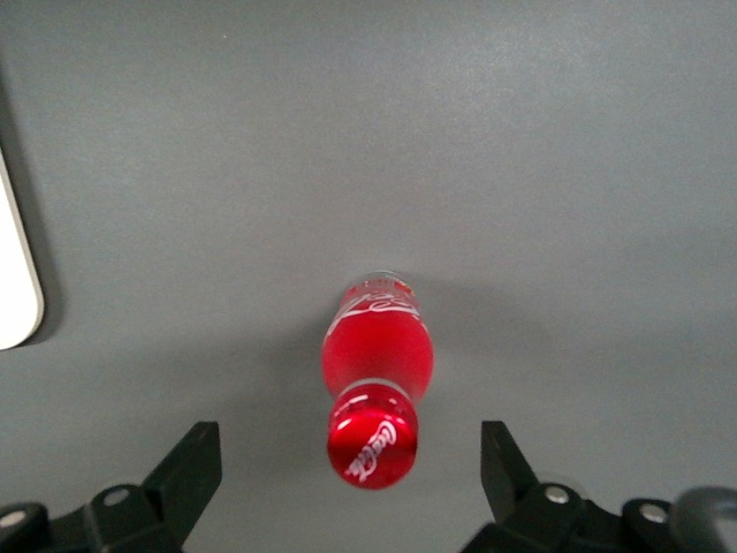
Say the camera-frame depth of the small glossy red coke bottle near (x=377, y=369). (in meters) approx. 0.168 m
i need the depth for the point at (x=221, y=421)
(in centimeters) approx. 31.9 cm
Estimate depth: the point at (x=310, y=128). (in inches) approx. 11.3 in
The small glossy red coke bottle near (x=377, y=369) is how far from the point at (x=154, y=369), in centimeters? approx. 21.6 cm
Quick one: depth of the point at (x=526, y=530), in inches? approx. 3.1 in
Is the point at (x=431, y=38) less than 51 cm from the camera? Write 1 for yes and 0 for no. 1
